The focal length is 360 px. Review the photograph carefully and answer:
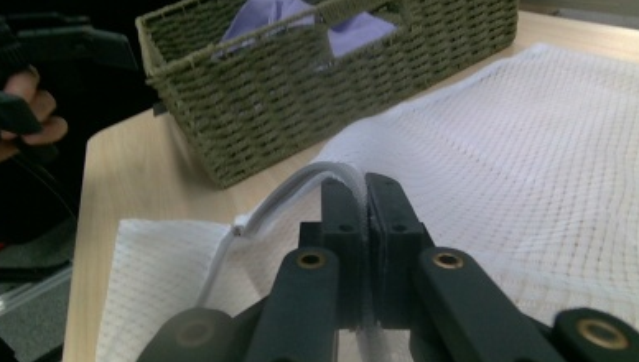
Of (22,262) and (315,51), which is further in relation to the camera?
(22,262)

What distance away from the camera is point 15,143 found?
0.966 feet

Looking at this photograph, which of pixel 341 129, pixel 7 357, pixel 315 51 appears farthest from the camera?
pixel 7 357

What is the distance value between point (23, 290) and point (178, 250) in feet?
4.63

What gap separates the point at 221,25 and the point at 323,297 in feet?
1.70

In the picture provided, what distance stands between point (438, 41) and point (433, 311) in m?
0.36

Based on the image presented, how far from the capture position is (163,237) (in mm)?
303

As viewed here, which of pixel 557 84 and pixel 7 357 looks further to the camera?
pixel 7 357

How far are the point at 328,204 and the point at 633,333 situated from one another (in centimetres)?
6.2

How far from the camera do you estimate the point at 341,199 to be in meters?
0.10

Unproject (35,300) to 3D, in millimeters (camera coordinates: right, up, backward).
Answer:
(-988, -416, -1247)

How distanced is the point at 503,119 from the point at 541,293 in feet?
0.56

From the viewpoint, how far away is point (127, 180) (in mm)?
398

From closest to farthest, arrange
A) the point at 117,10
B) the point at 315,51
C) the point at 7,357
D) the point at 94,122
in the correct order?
the point at 315,51 < the point at 7,357 < the point at 117,10 < the point at 94,122

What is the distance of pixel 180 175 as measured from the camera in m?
0.38

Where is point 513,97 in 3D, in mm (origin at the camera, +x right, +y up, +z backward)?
(182, 78, -332)

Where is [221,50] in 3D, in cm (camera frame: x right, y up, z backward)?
(-7.7, 10.4, -28.3)

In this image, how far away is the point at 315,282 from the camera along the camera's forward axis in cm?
6.5

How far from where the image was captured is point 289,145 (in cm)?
34.4

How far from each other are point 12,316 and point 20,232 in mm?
321

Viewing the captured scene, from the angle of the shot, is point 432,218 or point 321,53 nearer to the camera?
point 432,218

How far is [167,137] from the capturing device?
1.478 feet

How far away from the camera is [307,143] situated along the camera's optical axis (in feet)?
1.15
